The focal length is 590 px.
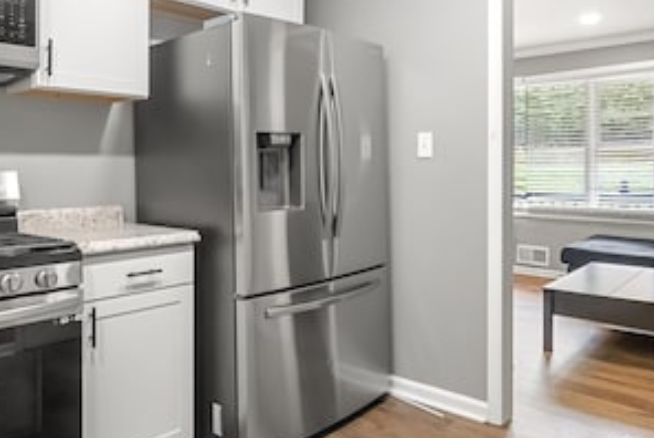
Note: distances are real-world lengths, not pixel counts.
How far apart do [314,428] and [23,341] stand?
1.31 metres

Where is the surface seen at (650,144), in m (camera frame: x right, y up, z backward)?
(3.31, 0.77, -5.86)

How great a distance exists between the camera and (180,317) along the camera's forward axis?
95.6 inches

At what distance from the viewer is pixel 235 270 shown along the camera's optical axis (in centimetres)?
240

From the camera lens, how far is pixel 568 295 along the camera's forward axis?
380cm

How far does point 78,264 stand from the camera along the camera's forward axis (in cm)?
198

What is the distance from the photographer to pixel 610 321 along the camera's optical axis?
364 centimetres

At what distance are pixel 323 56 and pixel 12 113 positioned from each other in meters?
1.36

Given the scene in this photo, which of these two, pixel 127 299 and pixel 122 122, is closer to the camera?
pixel 127 299

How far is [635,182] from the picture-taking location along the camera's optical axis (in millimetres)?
6002

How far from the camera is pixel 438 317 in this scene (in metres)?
3.00

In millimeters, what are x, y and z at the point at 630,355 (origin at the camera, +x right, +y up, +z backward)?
(1960, -859, -3794)

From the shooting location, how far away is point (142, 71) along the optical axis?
2524mm

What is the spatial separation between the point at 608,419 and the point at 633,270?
1.92 m

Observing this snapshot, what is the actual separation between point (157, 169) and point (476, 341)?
5.64 feet

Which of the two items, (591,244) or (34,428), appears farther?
(591,244)

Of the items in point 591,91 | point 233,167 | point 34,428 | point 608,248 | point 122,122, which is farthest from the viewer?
point 591,91

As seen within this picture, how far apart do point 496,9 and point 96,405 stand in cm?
236

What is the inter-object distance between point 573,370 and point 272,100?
2.47 metres

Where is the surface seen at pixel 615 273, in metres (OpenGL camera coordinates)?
(2.17, -0.39, -4.38)

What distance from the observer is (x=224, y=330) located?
247 centimetres

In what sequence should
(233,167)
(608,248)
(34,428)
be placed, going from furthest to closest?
(608,248) > (233,167) > (34,428)

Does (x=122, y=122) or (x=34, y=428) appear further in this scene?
(x=122, y=122)
